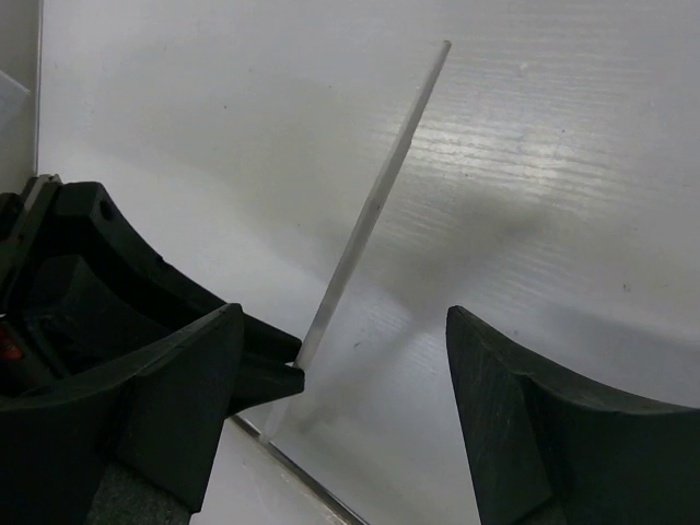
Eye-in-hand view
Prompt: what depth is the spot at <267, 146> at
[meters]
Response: The spot at <267, 146> sits about 0.303 m away.

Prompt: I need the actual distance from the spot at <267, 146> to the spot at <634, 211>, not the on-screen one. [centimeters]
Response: 22.7 cm

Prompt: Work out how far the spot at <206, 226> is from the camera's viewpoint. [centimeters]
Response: It's roughly 35.2 cm from the lens.

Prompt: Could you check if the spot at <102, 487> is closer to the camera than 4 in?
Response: yes

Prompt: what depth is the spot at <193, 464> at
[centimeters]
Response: 10.6 cm from the camera.

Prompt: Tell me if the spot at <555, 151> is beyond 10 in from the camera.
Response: no

